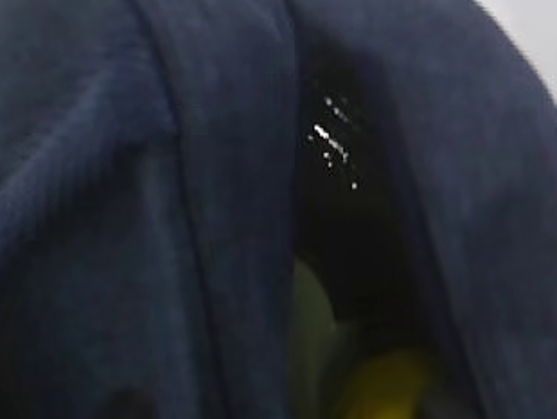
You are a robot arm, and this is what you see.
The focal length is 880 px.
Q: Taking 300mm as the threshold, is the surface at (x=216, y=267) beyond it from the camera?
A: no
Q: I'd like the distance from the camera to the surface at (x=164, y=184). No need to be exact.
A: 125mm
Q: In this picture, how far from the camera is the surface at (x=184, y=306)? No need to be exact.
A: 124mm
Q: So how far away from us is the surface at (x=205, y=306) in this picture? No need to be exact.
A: 124mm
